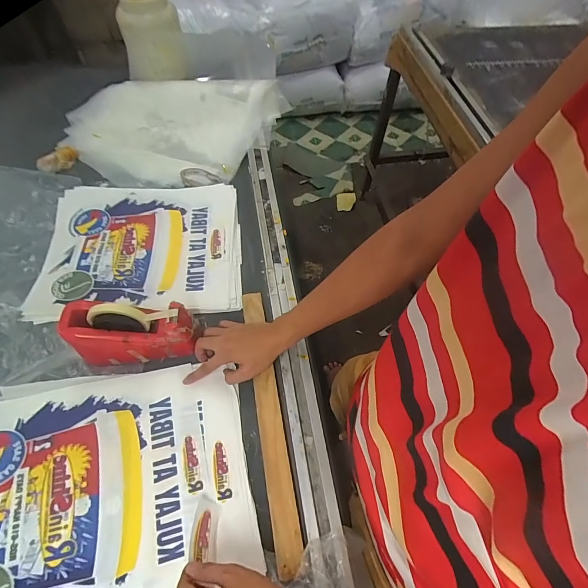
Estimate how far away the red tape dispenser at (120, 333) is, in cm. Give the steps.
Opposite edges: (57, 330), (201, 333)
Physical span ≈ 24.2 cm
Span in pixels = √((201 - 57)² + (333 - 330)²) = 144 px
Focal length ≈ 350 px
Depth = focal length × physical span / span in pixels = 350 × 24.2 / 144 = 58.8 cm
